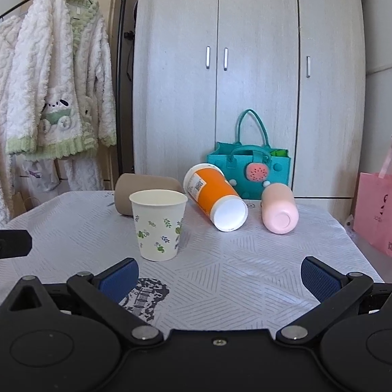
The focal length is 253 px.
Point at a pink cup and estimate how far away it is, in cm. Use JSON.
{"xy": [279, 208], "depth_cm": 38.4}
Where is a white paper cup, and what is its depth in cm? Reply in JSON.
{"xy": [159, 225], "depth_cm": 29.3}
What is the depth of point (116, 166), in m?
1.22
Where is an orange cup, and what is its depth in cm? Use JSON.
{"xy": [214, 197], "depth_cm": 39.9}
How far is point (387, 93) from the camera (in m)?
0.83
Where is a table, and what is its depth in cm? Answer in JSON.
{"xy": [249, 271], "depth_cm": 30.1}
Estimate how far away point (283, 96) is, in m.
0.97
